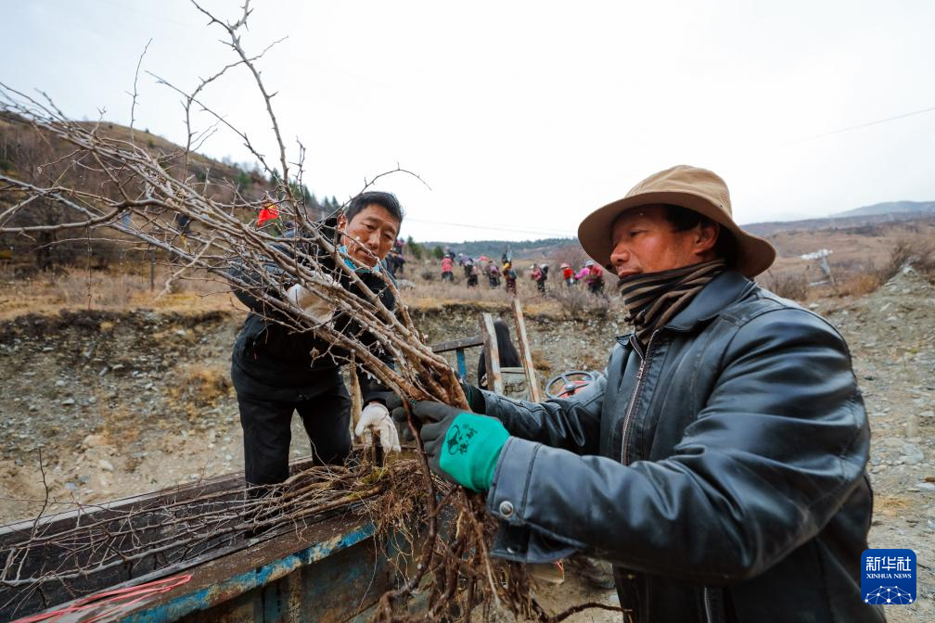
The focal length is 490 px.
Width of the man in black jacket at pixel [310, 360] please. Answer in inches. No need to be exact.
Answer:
18 in.
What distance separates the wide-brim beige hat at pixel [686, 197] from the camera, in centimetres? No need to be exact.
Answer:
91 cm.
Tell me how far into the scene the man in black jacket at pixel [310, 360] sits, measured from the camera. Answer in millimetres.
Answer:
1480 mm.
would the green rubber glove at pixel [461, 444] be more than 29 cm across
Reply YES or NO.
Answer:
NO.
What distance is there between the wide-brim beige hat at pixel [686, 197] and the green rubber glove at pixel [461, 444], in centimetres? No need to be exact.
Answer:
62 cm.
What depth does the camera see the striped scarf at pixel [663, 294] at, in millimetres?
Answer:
914 mm.
